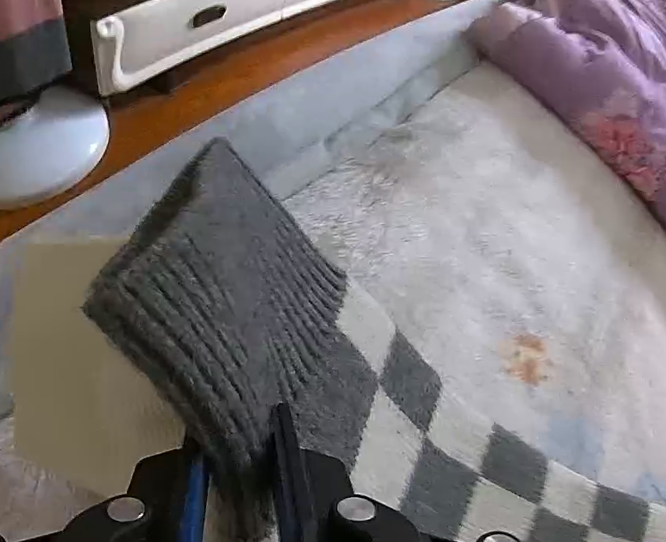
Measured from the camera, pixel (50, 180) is 0.828 m away.
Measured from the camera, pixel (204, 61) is 1.080 m away.
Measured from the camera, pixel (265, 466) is 0.106 m away.
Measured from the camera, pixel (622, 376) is 0.307 m away.
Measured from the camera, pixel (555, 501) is 0.226 m away.
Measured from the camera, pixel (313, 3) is 1.282 m away.
